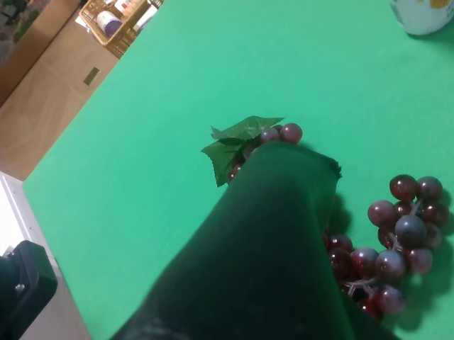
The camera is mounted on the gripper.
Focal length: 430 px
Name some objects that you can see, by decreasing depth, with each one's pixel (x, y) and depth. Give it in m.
- white bottle: [106, 20]; 1.284 m
- brown wicker basket: [118, 44]; 1.080 m
- white bottle: [416, 17]; 0.366 m
- red grape bunch: [292, 133]; 0.353 m
- red grape bunch: [409, 231]; 0.268 m

